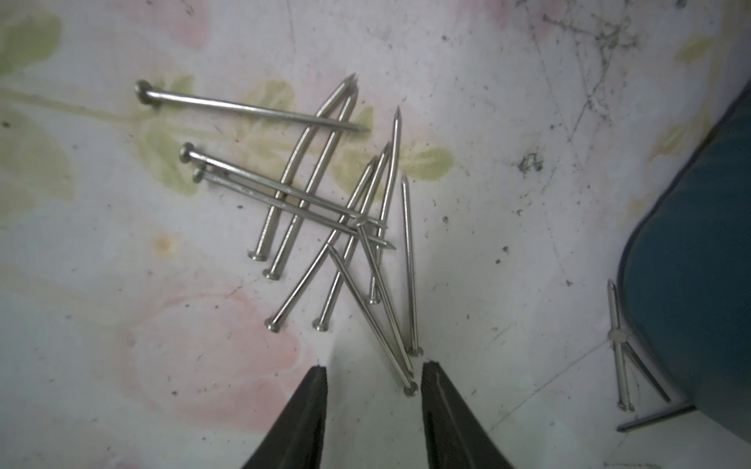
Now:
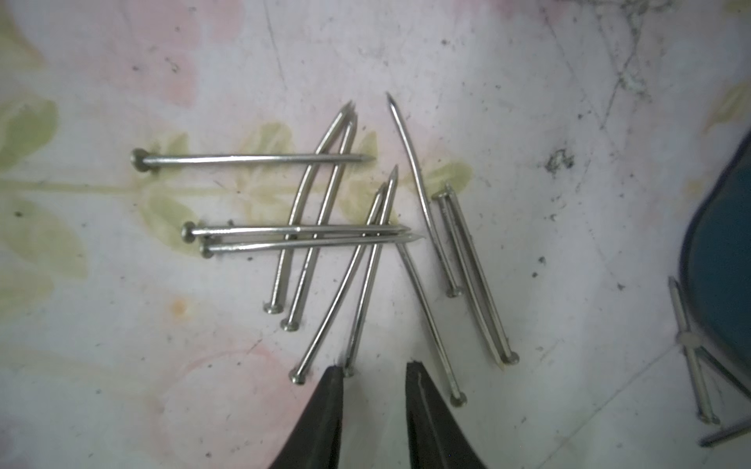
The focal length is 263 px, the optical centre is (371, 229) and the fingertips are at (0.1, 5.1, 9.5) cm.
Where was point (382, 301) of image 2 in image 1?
[360, 265]
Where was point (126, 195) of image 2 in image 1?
[123, 124]
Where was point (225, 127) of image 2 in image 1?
[231, 76]
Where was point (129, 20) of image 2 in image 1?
out of view
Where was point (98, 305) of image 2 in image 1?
[79, 230]
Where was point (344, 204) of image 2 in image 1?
[336, 169]
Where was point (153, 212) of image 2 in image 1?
[149, 146]
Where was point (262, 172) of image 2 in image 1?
[262, 125]
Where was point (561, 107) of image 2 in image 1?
[537, 116]
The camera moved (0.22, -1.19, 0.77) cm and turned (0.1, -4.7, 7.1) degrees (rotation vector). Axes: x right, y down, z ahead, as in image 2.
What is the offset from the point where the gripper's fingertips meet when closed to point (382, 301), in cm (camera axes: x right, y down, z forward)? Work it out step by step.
In image 1: (360, 265)
Lens distortion: small
With the camera's turn undone = (360, 265) rotated by (-0.1, 4.7, -7.1) degrees = (386, 265)
Shift in y = 265 - 301 = -36 px
Pixels from centre = 265 - 229 = 36 px
Depth = (focal length * move down - pixels from centre * move ahead) / shift = (263 * (-1.19) - 36 * 0.77) / (-36) = (-312.97 - 27.72) / (-36) = -340.69 / (-36) = 9.5 cm
Right of the camera: about 0.4 cm
Down from the camera: about 2.4 cm
From the fingertips = (right, down, depth) - fingertips = (0.4, 2.4, 9.5) - (0.1, 5.1, 9.5) = (0.3, -2.7, 0.0) cm
If I closed now, would that point be between the fingertips? no
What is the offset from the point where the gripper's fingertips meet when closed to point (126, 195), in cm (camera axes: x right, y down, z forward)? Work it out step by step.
In image 1: (123, 124)
Lens distortion: small, but non-square pixels can throw off triangulation
Depth: about 8.6 cm
Right of the camera = (x - centre x) * depth / focal length = (126 - 371) * 8.6 / 263 = -8.0 cm
Down from the camera = (y - centre y) * depth / focal length = (195 - 229) * 8.6 / 263 = -1.1 cm
From the fingertips = (right, down, depth) - fingertips = (-8.0, -1.1, 8.6) - (0.1, 5.1, 9.5) = (-8.1, -6.2, -0.9) cm
If I closed now, would that point be between the fingertips? no
